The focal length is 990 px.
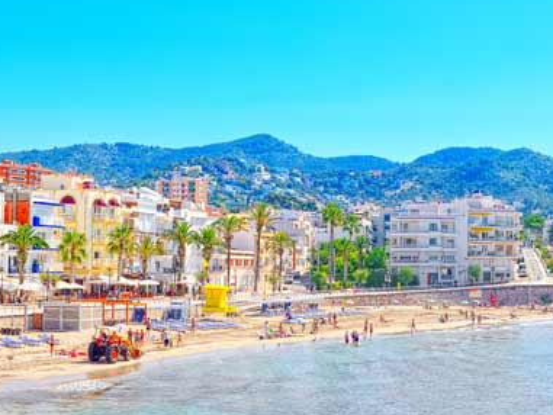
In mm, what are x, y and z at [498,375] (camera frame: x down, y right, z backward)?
(10328, 13643, -61431)

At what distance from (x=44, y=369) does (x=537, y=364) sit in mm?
33600

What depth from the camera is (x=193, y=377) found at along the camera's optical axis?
54.8m

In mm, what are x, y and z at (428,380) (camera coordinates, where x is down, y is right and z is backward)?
(10085, 8834, -57891)

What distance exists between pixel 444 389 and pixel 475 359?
17.5m

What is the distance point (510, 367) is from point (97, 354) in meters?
27.0

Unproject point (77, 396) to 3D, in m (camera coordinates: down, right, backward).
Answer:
(8.92, -9.36, -46.54)

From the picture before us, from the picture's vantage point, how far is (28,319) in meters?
70.5

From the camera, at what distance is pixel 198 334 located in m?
78.5

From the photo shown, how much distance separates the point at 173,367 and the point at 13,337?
466 inches

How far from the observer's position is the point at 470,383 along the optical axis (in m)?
56.8

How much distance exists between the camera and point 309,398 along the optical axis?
49.1m

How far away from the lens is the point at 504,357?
72.7 metres

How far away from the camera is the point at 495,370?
6384 cm

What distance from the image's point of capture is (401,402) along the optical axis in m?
48.7

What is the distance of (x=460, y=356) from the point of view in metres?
72.7

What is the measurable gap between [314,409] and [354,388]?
8.53 m
